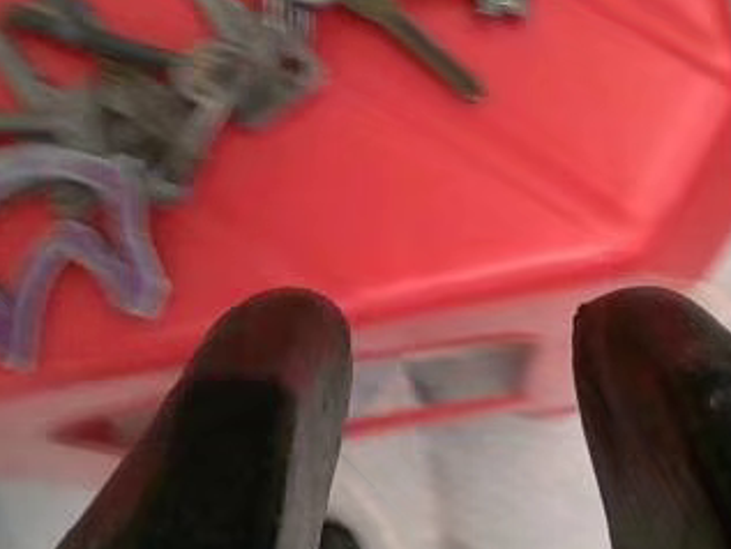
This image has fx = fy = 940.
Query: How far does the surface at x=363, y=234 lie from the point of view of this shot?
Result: The camera is 21.1 centimeters from the surface at x=363, y=234.
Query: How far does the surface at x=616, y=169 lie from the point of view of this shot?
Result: The camera is 21.2 centimeters from the surface at x=616, y=169.
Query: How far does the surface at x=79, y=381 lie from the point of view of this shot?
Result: The camera is 21.4 centimeters from the surface at x=79, y=381.
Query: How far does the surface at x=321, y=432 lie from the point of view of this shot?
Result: The camera is 8.3 centimeters from the surface at x=321, y=432.
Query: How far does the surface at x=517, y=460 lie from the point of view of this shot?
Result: The camera is 63.4 centimeters from the surface at x=517, y=460.
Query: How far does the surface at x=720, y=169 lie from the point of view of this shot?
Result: The camera is 23.5 centimeters from the surface at x=720, y=169.
